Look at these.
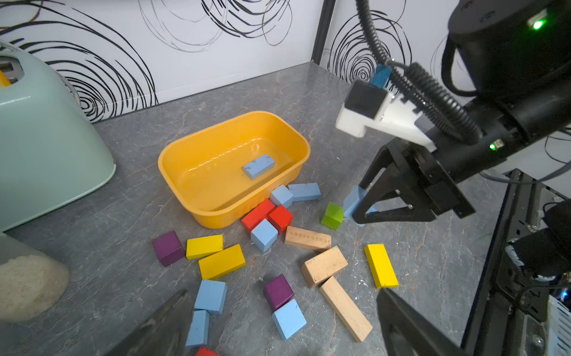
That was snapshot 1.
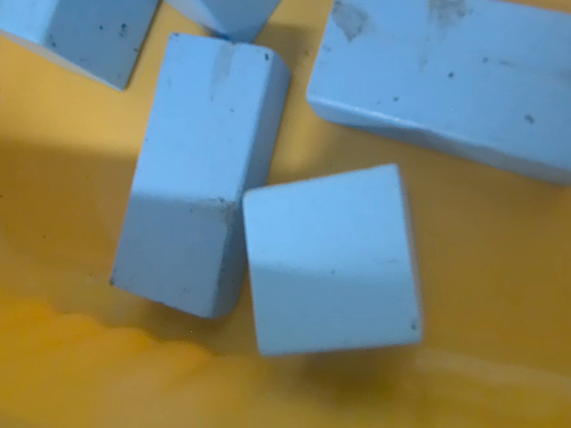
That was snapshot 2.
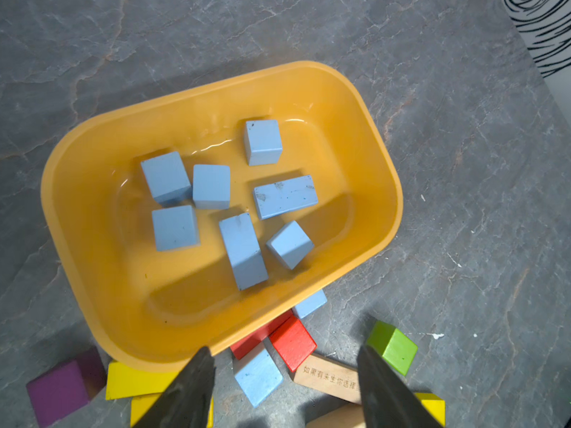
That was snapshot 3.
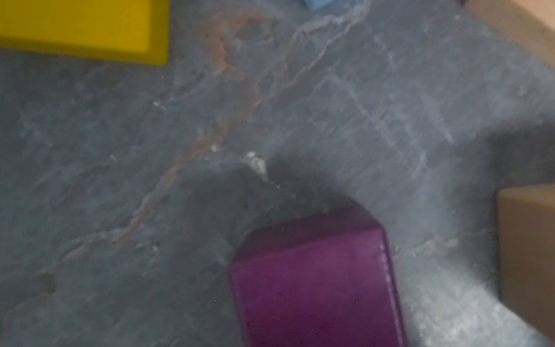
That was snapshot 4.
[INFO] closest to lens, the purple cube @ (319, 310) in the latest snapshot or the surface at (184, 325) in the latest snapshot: purple cube @ (319, 310) in the latest snapshot
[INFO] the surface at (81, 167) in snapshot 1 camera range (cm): 28.7
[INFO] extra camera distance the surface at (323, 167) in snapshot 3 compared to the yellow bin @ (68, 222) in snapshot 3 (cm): 11.6
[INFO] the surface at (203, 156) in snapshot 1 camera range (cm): 38.8
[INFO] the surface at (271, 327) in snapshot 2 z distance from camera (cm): 8.2
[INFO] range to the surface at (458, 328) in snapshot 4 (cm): 10.0
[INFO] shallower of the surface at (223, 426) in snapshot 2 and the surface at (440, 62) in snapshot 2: surface at (223, 426) in snapshot 2
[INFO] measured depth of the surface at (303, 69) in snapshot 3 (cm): 20.5
